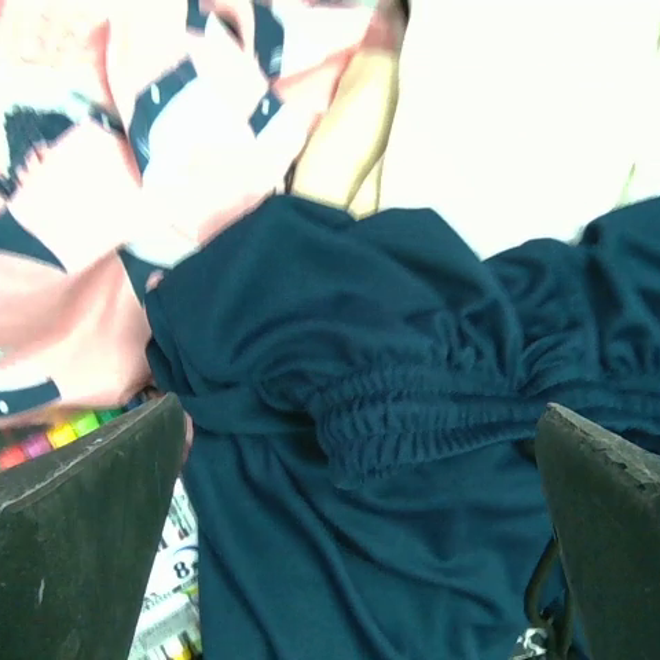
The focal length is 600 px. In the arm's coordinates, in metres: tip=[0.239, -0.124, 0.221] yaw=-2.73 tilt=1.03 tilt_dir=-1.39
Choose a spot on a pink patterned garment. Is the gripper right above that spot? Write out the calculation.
Pink patterned garment: at (41, 140)
Where the gripper would land: (256, 404)
Error right in the image ~ -0.095 m
Error up in the image ~ 0.117 m
Image right, in the arm's axes = (cos(yaw), sin(yaw)) = (cos(-2.73), sin(-2.73)) = (-0.916, -0.400)
Image up, in the arm's axes = (-sin(yaw), cos(yaw)) = (0.400, -0.916)
Move = error right * image right + error up * image up = -0.095 * (-0.916, -0.400) + 0.117 * (0.400, -0.916) = (0.134, -0.069) m
Goal = tip + move = (0.239, -0.124) + (0.134, -0.069) = (0.373, -0.193) m
Distance to move = sqrt(0.134**2 + (-0.069)**2) = 0.151 m
Lined up (within 0.02 m)? 0.151 >= 0.02, so no
